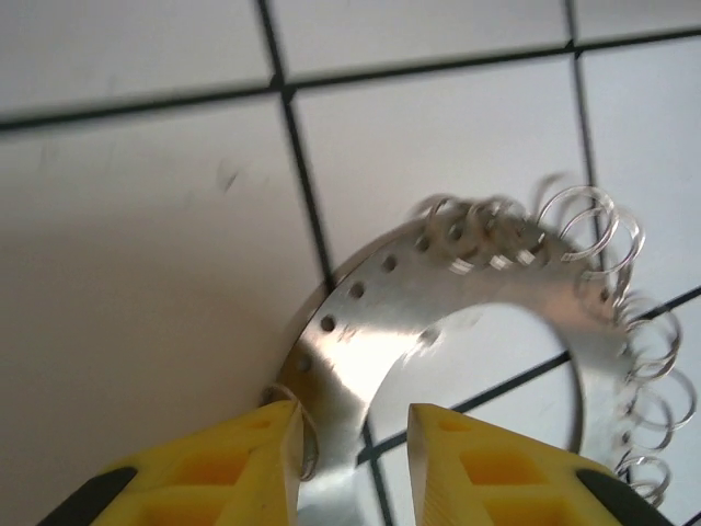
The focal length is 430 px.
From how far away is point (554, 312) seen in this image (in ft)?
0.477

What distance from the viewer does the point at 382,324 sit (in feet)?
0.395

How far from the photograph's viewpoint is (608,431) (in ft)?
0.532

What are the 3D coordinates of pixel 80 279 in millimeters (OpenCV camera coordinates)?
(-57, 3, 91)

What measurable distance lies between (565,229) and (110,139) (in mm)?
136

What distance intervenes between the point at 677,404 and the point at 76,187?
0.739 feet

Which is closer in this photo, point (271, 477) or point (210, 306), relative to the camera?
point (271, 477)

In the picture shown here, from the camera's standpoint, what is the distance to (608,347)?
158 mm

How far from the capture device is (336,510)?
4.72 inches

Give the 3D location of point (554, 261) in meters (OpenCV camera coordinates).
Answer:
(0.068, -0.001, 0.142)

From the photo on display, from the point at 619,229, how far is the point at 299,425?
0.445ft

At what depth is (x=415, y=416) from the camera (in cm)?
8.3

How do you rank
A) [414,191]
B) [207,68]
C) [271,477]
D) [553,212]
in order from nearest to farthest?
[271,477], [207,68], [414,191], [553,212]

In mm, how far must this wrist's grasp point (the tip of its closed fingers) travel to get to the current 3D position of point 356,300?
34

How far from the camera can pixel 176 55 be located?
9.5cm

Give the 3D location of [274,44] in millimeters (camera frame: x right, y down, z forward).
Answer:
(-18, -53, 103)

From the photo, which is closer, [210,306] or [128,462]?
[128,462]

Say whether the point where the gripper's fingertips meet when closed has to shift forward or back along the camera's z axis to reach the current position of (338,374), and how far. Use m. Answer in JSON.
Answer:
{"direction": "forward", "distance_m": 0.022}

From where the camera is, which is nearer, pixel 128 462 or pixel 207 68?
pixel 128 462

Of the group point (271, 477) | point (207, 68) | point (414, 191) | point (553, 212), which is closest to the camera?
point (271, 477)

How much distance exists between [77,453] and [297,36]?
0.108m

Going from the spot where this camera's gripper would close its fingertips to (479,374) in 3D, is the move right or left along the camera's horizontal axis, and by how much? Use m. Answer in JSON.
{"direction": "right", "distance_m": 0.040}

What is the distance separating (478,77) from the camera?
127 millimetres

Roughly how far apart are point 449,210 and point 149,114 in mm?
81

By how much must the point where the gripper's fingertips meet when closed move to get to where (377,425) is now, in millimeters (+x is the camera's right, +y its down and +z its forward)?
(7, 11, 29)

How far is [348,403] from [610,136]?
0.418 ft

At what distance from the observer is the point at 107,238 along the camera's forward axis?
93 millimetres
